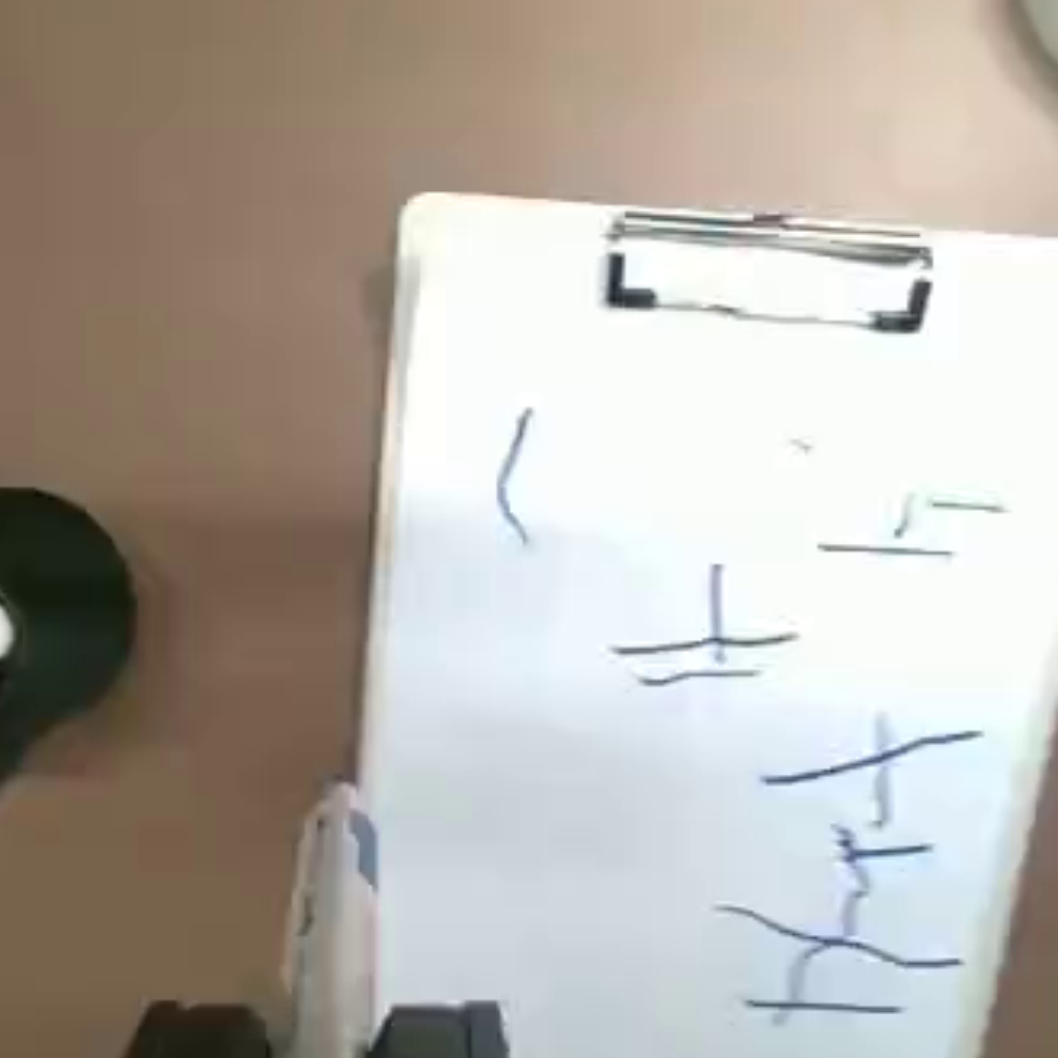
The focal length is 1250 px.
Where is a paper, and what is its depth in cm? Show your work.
Location: (726, 588)
Endpoints: (373, 643), (1053, 705)
Size in the image = √((1053 − 373)² + (705 − 643)²) = 683 px
Real size ≈ 21.8 cm
Depth = focal length × real size / size in the image = 1250 × 21.8 / 683 = 39.9 cm
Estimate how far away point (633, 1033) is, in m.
0.437
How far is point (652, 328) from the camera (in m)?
0.376
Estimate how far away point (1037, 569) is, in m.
0.381
